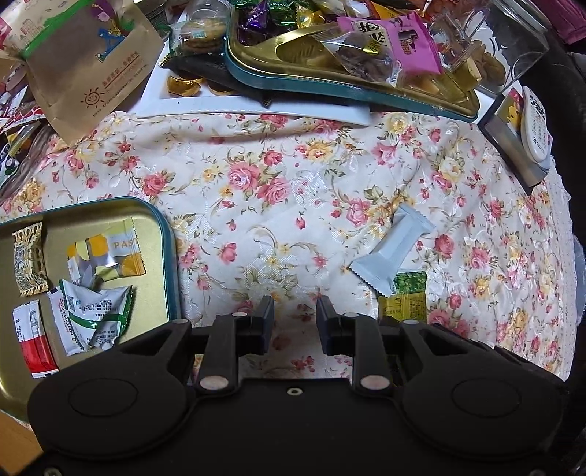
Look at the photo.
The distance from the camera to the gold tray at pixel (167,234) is 187 mm.
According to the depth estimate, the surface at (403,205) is 224 mm from the camera.
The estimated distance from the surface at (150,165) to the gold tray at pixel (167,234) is 80 mm.
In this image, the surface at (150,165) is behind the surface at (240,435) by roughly 174 mm.
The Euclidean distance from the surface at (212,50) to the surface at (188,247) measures 198 mm.
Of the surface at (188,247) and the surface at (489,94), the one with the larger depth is the surface at (489,94).
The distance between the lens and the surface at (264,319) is 107 mm.
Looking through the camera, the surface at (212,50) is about 219 mm away.
